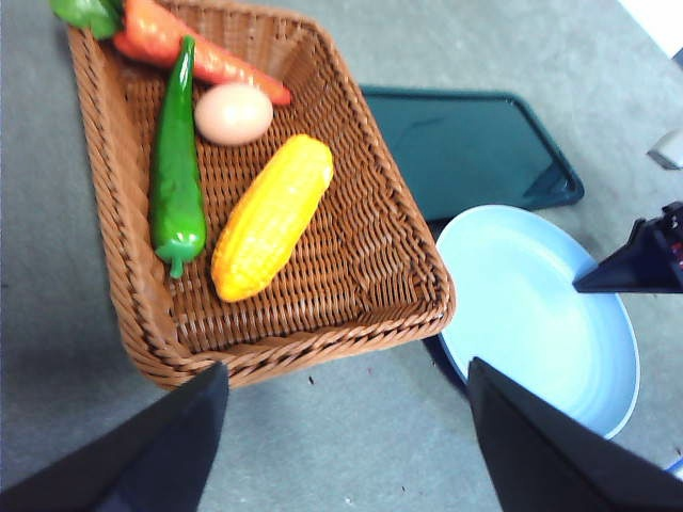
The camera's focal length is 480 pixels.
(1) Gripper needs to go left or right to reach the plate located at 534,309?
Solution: The answer is right.
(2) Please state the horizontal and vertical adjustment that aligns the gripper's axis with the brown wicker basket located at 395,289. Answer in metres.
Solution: To center the brown wicker basket located at 395,289 on the tool axis, the gripper moves 0.031 m to the right and 0.069 m down.
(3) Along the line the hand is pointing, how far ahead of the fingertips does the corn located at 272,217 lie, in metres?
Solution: 0.185 m.
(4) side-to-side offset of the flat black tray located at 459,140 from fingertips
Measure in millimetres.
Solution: For the flat black tray located at 459,140: 116 mm to the right.
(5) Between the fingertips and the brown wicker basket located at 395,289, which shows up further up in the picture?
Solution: In the picture, the brown wicker basket located at 395,289 appears further up.
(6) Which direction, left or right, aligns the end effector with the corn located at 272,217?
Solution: Left!
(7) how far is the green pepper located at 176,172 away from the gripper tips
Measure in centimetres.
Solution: Looks like 23.3 cm.
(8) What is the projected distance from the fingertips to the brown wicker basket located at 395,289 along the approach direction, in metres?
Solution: Still 0.204 m.
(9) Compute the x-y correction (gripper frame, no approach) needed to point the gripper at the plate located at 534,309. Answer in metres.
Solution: To center the plate located at 534,309 on the tool axis, the gripper moves 0.162 m to the right and 0.123 m down.
